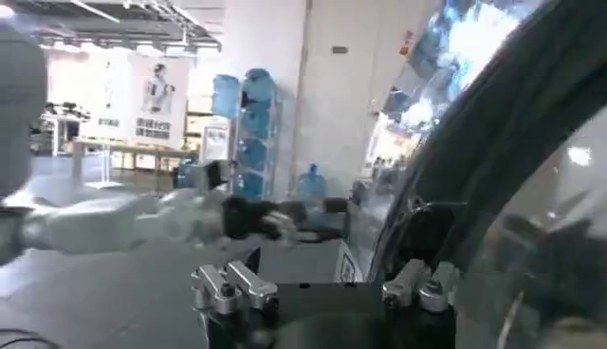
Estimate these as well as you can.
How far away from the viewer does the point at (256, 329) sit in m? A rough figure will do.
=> 0.12 meters
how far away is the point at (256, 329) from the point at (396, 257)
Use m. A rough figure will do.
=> 0.11 meters
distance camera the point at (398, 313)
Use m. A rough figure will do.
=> 0.13 meters
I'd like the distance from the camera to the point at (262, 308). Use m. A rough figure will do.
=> 0.13 meters
